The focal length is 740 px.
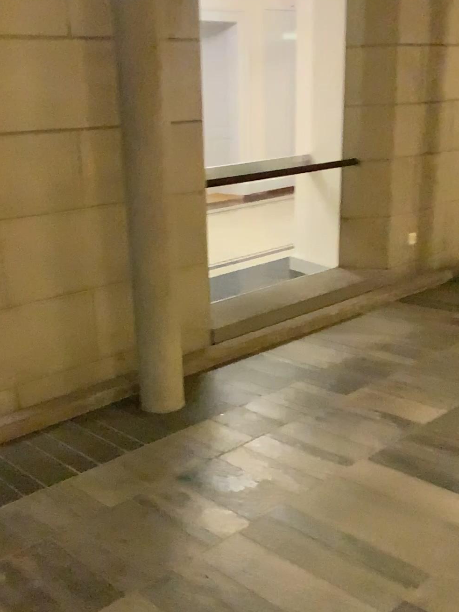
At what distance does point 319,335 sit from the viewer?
181 inches

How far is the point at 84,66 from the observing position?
3635mm

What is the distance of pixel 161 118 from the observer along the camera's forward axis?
11.3ft

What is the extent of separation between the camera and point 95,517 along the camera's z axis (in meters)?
2.64

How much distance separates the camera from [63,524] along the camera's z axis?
259 cm

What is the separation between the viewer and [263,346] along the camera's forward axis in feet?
14.5

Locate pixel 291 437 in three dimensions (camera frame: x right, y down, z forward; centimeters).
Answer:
(27, 58, 326)

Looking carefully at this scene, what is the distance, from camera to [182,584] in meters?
2.27

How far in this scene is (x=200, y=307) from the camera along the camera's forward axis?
4.20 meters

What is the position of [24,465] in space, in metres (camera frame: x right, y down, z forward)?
(-0.86, 0.67, 3.03)

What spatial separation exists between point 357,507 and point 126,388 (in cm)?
153

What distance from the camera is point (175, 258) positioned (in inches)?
143

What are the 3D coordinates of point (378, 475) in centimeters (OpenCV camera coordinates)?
(59, 67, 293)

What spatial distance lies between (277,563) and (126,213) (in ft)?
6.46

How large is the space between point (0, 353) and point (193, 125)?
1.65 metres

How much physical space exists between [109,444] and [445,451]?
4.71 ft

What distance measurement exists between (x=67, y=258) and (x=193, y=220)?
736 millimetres
